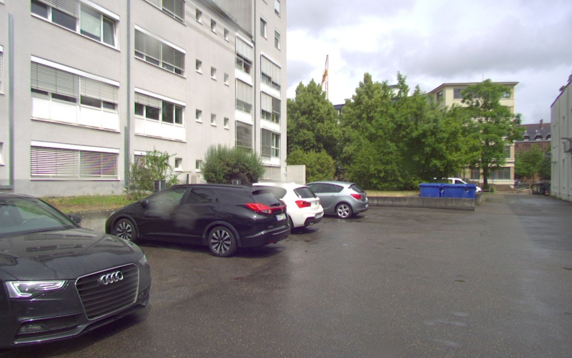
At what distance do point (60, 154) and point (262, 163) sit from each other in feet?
31.3

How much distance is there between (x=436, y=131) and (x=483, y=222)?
1470 cm

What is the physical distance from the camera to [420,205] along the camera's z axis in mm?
19180

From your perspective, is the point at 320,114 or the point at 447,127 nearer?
the point at 447,127

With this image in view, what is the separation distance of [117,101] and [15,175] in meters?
5.94

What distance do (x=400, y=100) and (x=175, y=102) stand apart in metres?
17.4

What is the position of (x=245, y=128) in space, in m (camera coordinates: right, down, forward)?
(-3.15, -3.79, 28.92)

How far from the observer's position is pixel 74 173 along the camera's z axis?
48.8 feet

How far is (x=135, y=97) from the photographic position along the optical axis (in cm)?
1823

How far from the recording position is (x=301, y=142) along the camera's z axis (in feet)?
146

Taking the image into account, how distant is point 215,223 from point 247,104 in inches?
895

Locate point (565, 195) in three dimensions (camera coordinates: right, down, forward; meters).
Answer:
(23.02, 1.33, 33.06)

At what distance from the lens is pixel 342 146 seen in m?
46.9

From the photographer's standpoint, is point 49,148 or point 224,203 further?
point 49,148

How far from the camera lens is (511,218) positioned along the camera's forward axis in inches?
588

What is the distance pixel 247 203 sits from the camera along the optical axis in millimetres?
7367

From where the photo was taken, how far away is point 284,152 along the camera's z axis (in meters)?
36.5

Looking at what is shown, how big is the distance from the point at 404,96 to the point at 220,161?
21244mm

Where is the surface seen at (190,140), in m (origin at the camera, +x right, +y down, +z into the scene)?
(-5.77, -2.28, 22.27)

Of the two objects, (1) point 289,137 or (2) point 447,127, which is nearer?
(2) point 447,127

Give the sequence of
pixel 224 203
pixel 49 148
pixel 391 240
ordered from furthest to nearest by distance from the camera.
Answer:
1. pixel 49 148
2. pixel 391 240
3. pixel 224 203

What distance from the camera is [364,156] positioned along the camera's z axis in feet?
93.6

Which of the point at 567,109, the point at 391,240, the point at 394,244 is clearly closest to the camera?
the point at 394,244
